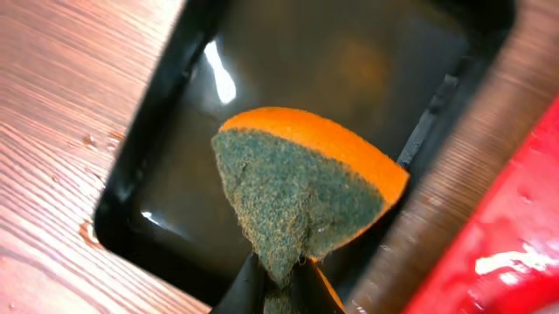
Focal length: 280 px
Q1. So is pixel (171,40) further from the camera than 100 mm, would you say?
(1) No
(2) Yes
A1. 2

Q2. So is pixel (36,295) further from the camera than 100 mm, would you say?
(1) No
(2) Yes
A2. 2

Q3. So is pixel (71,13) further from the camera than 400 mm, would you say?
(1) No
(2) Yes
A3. 1

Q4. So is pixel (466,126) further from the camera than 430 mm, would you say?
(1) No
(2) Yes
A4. 1

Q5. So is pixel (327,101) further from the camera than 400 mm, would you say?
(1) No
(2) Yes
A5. 1

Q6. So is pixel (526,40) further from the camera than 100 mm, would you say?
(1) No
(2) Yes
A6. 2

